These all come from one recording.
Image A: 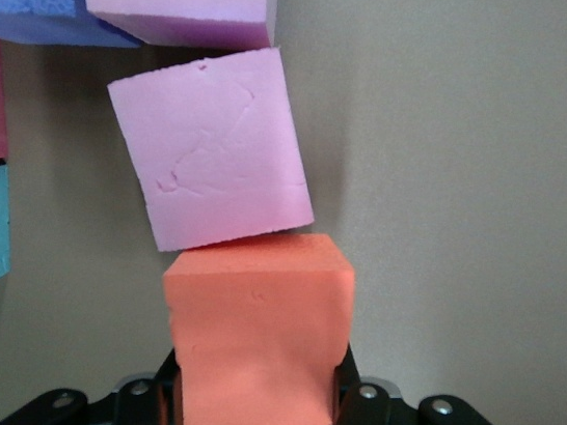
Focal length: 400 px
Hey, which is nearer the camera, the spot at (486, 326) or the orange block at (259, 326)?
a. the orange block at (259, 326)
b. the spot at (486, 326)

a

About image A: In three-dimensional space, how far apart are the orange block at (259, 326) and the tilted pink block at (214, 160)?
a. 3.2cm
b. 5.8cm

b

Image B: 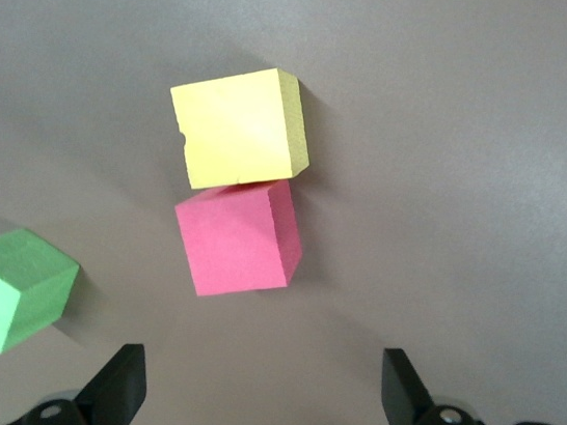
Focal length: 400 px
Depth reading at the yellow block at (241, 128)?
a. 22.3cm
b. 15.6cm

a

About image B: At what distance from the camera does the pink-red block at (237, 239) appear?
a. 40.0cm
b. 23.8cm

b

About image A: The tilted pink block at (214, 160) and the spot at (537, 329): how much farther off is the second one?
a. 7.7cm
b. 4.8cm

a

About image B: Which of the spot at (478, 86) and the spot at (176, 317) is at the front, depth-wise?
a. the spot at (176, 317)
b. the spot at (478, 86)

b

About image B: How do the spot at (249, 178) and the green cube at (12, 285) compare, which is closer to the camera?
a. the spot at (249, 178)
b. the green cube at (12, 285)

a

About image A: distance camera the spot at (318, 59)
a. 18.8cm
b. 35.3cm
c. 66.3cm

a

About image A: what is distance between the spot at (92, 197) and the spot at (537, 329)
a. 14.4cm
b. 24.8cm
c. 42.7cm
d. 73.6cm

b

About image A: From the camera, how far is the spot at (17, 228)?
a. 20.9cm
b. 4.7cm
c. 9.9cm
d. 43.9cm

a

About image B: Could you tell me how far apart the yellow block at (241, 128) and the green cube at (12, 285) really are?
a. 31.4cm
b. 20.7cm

b

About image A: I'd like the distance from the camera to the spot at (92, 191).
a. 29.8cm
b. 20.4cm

b

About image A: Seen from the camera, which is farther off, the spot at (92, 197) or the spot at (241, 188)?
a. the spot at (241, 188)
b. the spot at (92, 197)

b

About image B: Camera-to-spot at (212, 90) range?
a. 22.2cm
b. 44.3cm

a

